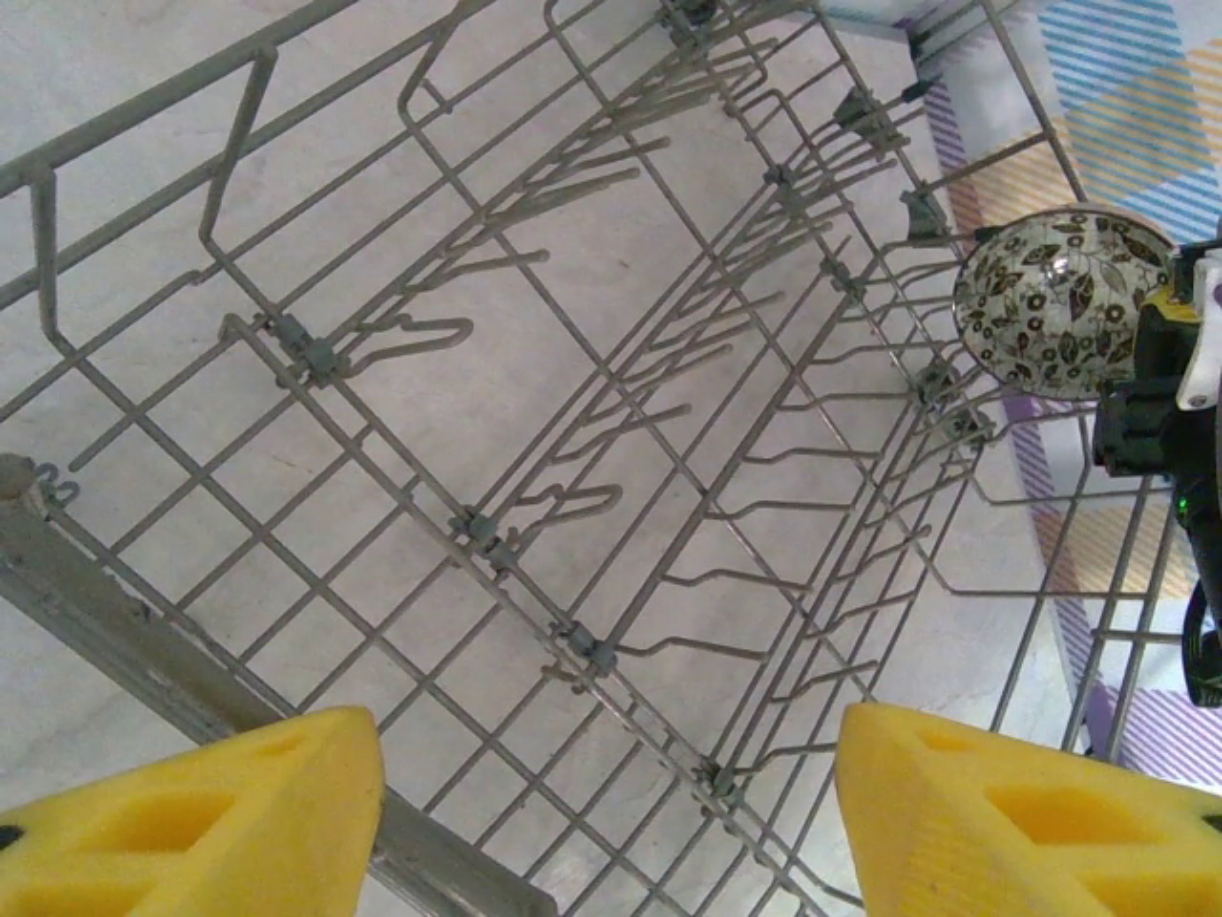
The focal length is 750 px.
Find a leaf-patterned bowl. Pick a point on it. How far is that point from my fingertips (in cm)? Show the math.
Where the fingertips would meet: pixel (606, 744), depth ≈ 9.3 cm
Leaf-patterned bowl: pixel (1051, 295), depth ≈ 37.0 cm
Ahead = object depth - fingertip depth = 37.0 - 9.3 = 27.7 cm
Right of the fingertips ≈ 22.4 cm
Down from the fingertips ≈ -11.8 cm
Distance = √(ahead² + right² + down²) = √(27.7² + 22.4² + (-11.8)²) = 37.5 cm
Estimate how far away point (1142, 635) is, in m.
0.42
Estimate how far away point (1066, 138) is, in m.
0.64
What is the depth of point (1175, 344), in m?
0.31
